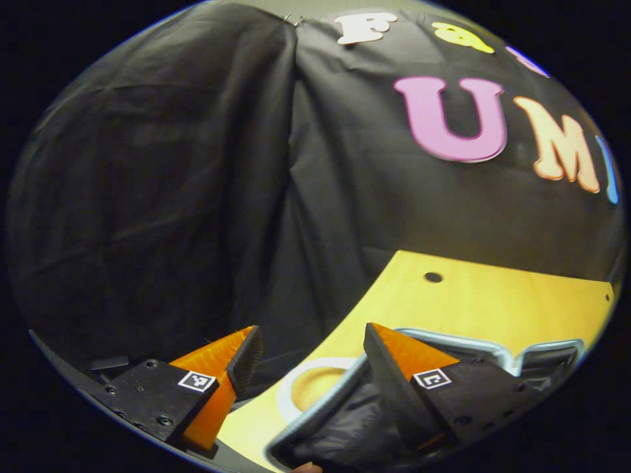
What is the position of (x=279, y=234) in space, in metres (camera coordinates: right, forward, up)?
(-0.122, 0.698, 0.006)

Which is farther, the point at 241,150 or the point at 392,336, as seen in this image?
the point at 241,150

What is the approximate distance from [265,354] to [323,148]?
88.7 centimetres

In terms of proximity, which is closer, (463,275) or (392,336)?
(392,336)

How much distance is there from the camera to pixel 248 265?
0.633 m

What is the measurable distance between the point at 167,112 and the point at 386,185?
0.668 m

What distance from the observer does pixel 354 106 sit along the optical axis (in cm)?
51.6

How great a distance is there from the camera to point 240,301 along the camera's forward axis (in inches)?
24.87

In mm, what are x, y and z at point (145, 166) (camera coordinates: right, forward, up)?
(-398, 348, 191)

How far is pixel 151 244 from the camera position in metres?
0.394

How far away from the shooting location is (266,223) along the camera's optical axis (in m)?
0.637

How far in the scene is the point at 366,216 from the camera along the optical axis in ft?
2.222

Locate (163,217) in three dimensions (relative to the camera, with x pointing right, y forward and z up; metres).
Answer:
(-0.368, 0.412, 0.056)

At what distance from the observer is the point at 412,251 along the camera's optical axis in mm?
631

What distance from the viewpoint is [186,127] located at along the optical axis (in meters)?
0.403

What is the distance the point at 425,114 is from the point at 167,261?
805 millimetres

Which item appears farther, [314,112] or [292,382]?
[314,112]

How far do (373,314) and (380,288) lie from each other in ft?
0.335

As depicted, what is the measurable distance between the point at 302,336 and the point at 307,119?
92.6 centimetres

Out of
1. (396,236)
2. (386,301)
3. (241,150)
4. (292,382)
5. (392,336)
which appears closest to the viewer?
(392,336)

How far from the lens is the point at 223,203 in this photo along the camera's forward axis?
546mm

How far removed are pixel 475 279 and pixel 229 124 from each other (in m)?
0.836

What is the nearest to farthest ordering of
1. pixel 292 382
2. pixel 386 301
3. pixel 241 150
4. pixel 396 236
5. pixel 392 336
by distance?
pixel 392 336
pixel 292 382
pixel 386 301
pixel 241 150
pixel 396 236
